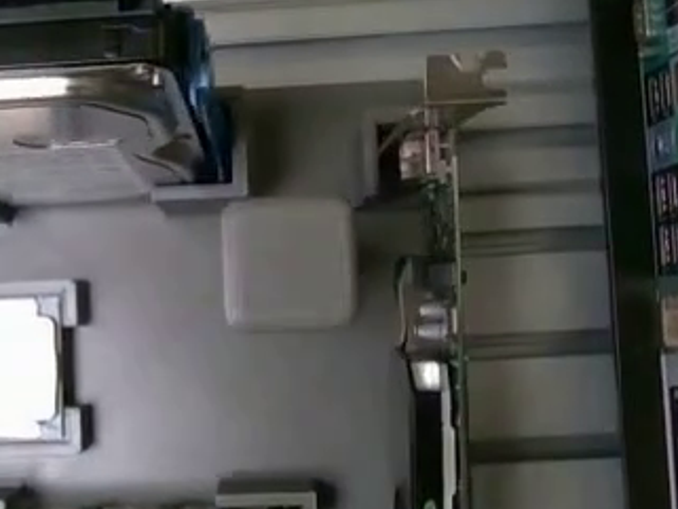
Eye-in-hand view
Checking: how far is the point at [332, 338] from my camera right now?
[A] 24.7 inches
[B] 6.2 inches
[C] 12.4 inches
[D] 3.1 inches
C
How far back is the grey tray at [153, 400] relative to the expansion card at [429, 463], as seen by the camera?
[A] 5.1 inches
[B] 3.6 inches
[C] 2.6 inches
C
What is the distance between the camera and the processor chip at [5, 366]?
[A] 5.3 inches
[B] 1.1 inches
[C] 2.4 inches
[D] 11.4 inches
D
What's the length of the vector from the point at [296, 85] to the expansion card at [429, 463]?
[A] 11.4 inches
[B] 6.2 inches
B
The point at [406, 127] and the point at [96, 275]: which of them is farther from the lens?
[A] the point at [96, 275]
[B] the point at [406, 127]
A
